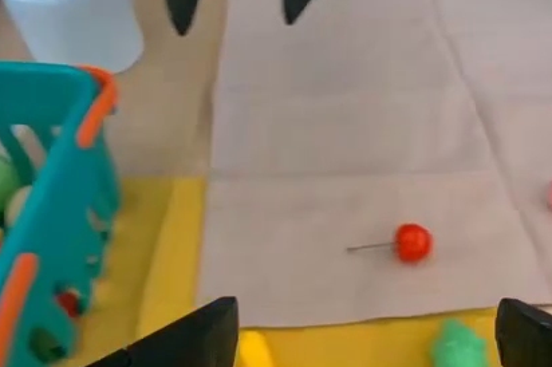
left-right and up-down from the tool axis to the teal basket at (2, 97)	Left: 8.6 inches and up: 1.9 inches
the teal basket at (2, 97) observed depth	10.7 inches
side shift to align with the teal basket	Left: 8.6 inches
